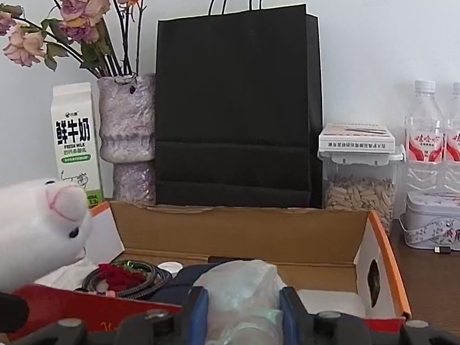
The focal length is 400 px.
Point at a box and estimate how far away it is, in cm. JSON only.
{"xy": [361, 158], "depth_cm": 50.5}
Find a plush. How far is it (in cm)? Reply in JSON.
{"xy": [3, 239], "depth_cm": 15.5}
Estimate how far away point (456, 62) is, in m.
0.549
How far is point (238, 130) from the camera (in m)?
0.592
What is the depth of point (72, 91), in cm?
63.8
